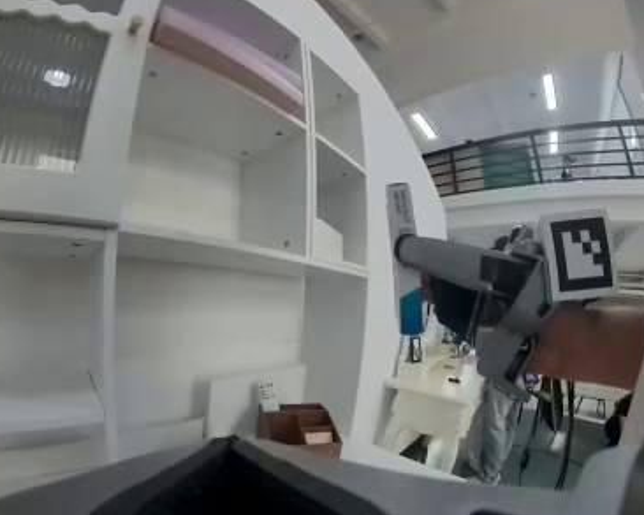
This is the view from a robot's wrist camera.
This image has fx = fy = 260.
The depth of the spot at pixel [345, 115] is 94.6 cm.
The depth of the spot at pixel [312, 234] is 62.1 cm.
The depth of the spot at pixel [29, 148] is 18.2 cm.
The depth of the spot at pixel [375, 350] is 136.9 cm.
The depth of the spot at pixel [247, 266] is 65.2 cm.
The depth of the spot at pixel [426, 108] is 480.5 cm.
